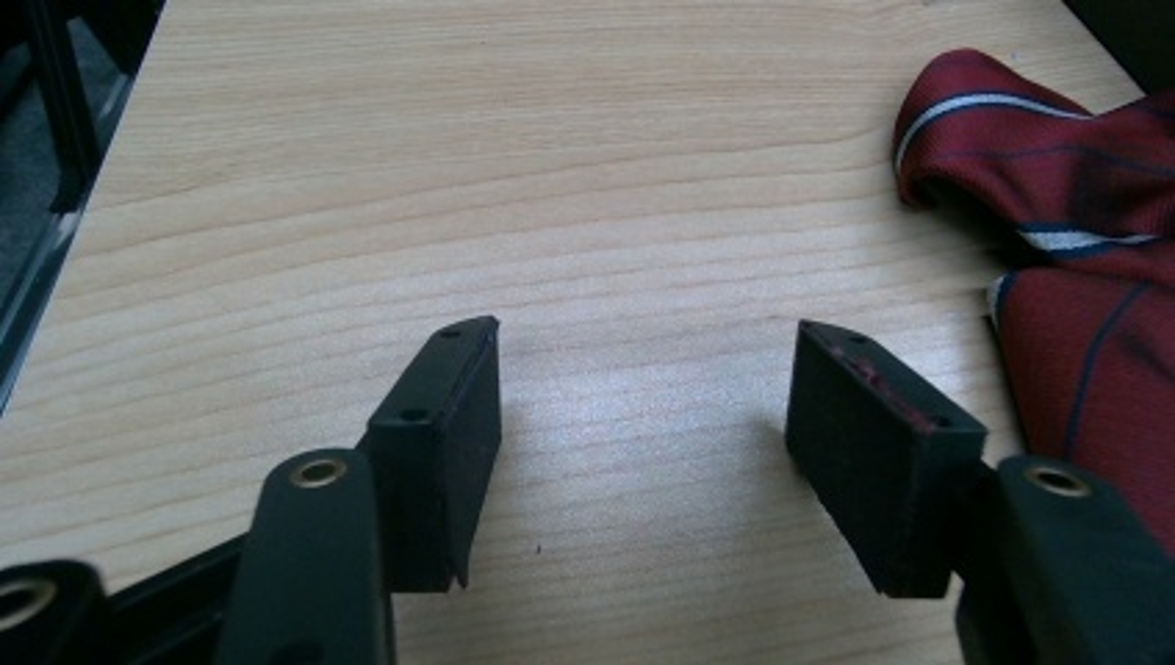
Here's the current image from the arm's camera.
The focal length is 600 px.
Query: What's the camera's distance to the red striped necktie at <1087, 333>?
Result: roughly 11.0 cm
